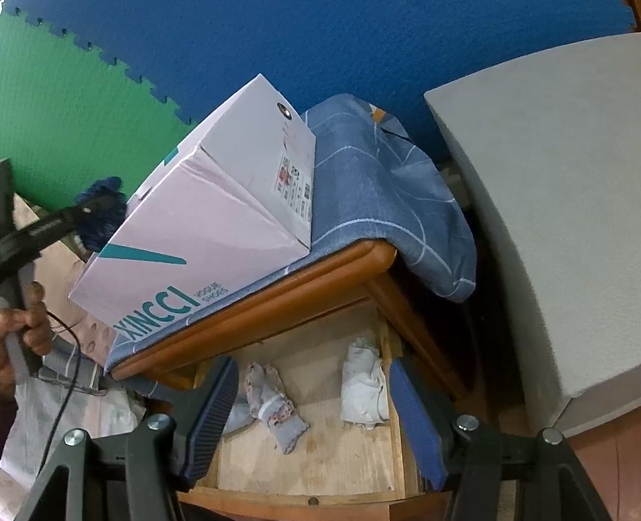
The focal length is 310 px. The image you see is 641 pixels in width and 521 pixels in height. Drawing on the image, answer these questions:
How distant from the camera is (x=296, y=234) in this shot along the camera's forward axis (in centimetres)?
22.7

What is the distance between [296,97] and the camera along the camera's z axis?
512 millimetres

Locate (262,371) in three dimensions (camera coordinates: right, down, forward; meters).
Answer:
(-0.090, 0.174, 0.457)

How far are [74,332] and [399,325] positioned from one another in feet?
2.997

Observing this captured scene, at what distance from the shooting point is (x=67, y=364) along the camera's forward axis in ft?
2.576

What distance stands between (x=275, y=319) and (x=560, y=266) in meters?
0.219

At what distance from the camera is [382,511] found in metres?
0.165

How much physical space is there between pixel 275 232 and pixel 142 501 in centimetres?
18.8

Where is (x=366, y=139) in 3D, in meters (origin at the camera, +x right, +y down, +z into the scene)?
(0.054, -0.144, 0.344)

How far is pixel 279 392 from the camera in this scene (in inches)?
16.57

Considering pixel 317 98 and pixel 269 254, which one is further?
pixel 317 98

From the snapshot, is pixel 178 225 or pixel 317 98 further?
pixel 317 98

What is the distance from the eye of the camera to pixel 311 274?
22.7cm

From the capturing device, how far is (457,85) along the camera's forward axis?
1.100ft

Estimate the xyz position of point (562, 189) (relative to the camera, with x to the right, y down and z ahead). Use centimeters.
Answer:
(17.3, -5.4, 16.6)

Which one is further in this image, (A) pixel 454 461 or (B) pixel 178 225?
(B) pixel 178 225

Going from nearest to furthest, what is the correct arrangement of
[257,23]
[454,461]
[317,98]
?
[454,461]
[257,23]
[317,98]

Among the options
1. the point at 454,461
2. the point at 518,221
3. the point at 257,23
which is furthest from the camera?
the point at 257,23

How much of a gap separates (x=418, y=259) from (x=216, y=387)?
0.189m

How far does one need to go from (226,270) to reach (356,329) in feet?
0.852

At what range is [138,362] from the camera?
339mm

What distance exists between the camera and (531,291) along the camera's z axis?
0.150m

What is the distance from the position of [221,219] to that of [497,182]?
210mm
